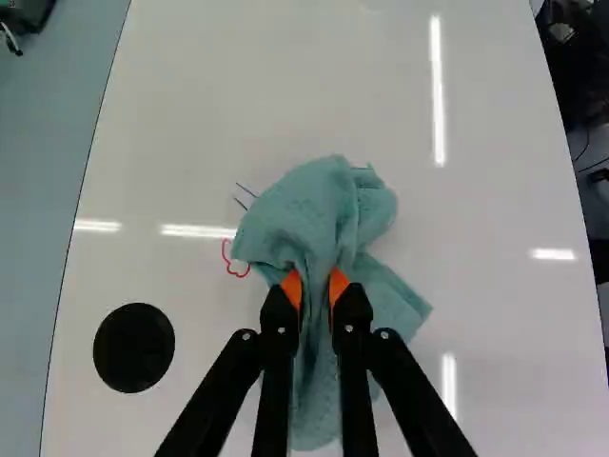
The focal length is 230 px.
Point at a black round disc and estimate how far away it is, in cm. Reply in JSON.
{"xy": [134, 347], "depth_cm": 23.6}
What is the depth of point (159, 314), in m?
0.243
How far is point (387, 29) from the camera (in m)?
0.307
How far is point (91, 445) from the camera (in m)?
0.220
